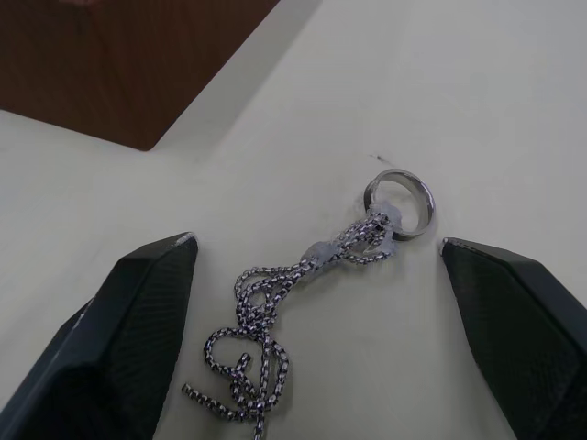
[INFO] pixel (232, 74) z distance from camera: 149 mm
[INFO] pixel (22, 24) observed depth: 94 mm
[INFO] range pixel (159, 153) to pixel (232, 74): 51 mm
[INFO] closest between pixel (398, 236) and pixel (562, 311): pixel (562, 311)
